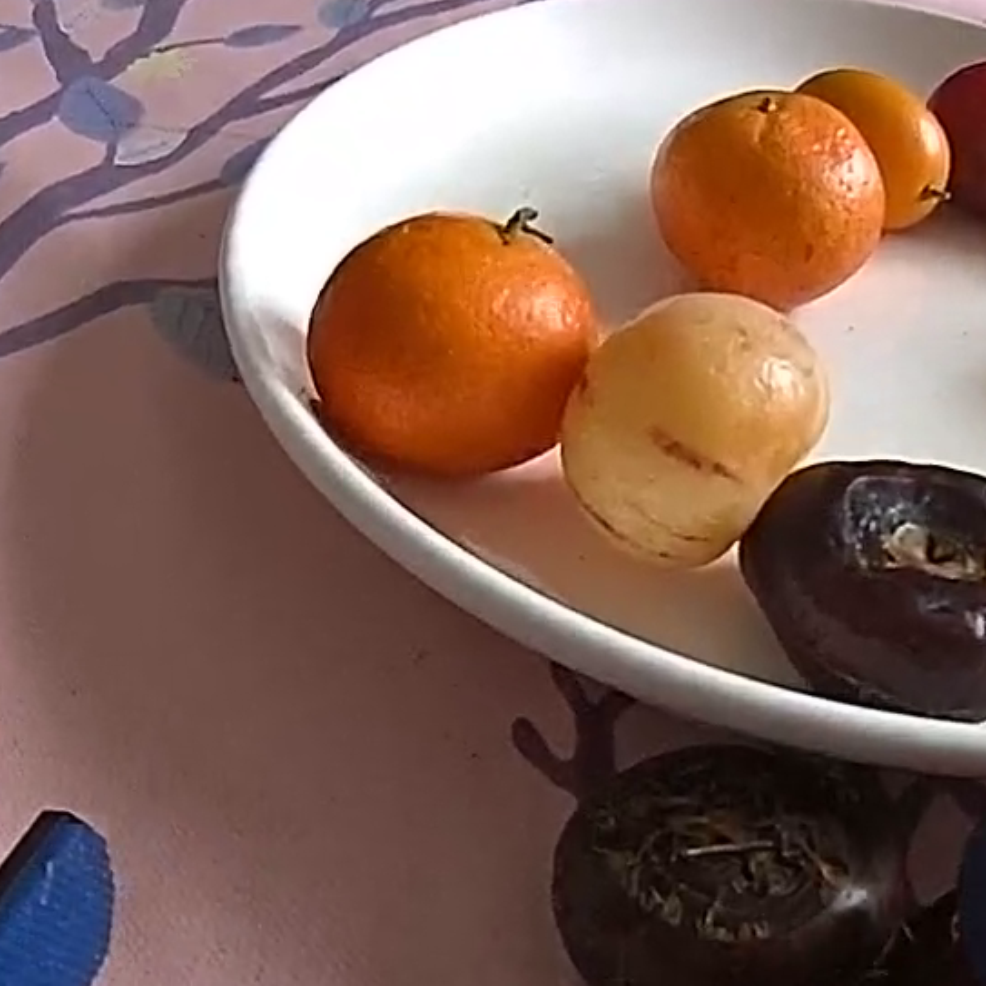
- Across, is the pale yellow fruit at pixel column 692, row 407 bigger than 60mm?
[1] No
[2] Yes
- [1]
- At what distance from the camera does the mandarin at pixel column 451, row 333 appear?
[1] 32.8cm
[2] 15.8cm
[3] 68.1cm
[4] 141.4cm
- [2]
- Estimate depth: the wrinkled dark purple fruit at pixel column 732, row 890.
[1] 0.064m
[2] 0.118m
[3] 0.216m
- [2]
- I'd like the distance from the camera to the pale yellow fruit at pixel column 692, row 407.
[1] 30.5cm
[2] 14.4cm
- [2]
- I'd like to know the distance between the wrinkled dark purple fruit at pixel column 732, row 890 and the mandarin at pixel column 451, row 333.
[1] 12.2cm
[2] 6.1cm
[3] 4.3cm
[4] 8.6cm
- [4]
